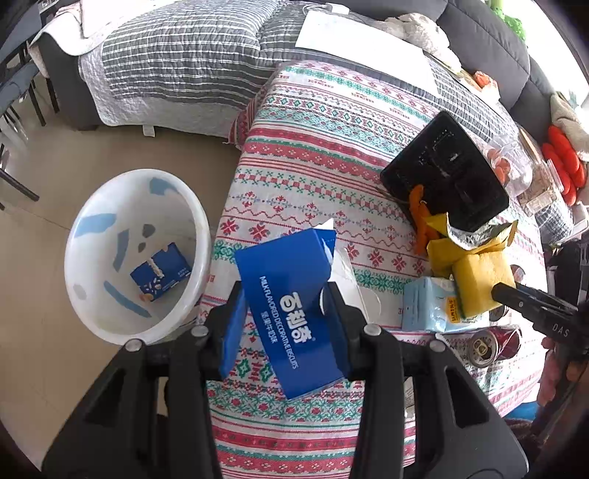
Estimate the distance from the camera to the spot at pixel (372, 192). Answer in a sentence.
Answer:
The camera is separated from the spot at pixel (372, 192) by 9.1 in.
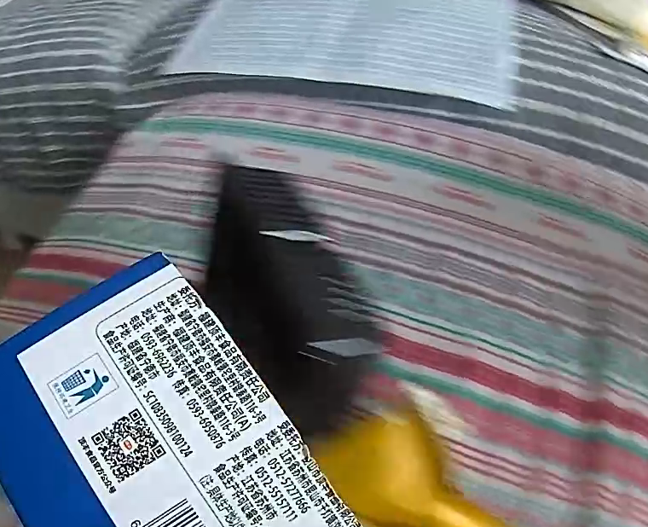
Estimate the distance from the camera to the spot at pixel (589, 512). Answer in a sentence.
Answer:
The camera is separated from the spot at pixel (589, 512) by 8.3 in.
